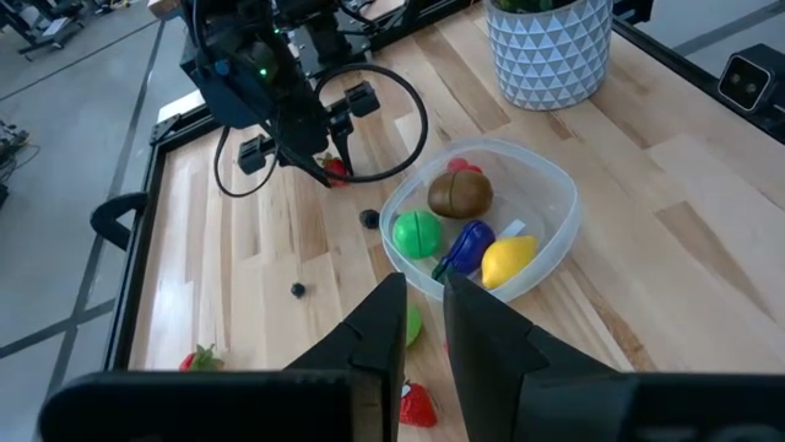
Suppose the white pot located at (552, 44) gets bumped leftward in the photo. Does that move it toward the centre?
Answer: Yes.
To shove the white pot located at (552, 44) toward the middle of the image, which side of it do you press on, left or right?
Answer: Right.
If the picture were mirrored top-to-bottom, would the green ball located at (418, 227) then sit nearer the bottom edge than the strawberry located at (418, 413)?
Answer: Yes.
